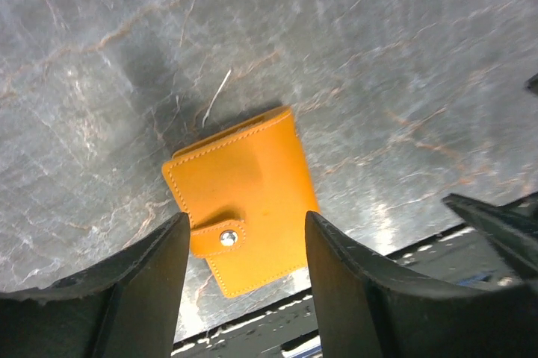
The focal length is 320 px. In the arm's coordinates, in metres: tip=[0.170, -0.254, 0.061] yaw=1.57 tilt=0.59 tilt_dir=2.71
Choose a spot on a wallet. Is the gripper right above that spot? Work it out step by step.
Wallet: pixel (237, 178)
Going straight down, the gripper lands at: (230, 193)
Offset right in the picture ~ 0.004 m
Offset up in the picture ~ 0.008 m
Picture right, in the arm's axes = (cos(yaw), sin(yaw)) = (cos(1.57), sin(1.57)) = (0.001, 1.000)
Picture up, in the arm's axes = (-sin(yaw), cos(yaw)) = (-1.000, 0.001)
Move = offset right * picture right + offset up * picture up = 0.004 * (0.001, 1.000) + 0.008 * (-1.000, 0.001) = (-0.008, 0.004) m
New position = tip + move = (0.170, -0.254) + (-0.008, 0.004) = (0.162, -0.250) m
Length of the move = sqrt((-0.008)**2 + 0.004**2) = 0.009 m
Lined up (within 0.02 m)? 0.009 < 0.02, so yes
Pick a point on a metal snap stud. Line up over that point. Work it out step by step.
Metal snap stud: pixel (228, 235)
Going straight down, the gripper lands at: (230, 193)
Offset right in the picture ~ -0.003 m
Offset up in the picture ~ -0.023 m
Picture right, in the arm's axes = (cos(yaw), sin(yaw)) = (cos(1.57), sin(1.57)) = (0.001, 1.000)
Picture up, in the arm's axes = (-sin(yaw), cos(yaw)) = (-1.000, 0.001)
Move = offset right * picture right + offset up * picture up = -0.003 * (0.001, 1.000) + (-0.023) * (-1.000, 0.001) = (0.023, -0.003) m
New position = tip + move = (0.170, -0.254) + (0.023, -0.003) = (0.193, -0.257) m
Length of the move = sqrt(0.023**2 + (-0.003)**2) = 0.023 m
Lined up before moving (within 0.02 m)? 0.023 >= 0.02, so no
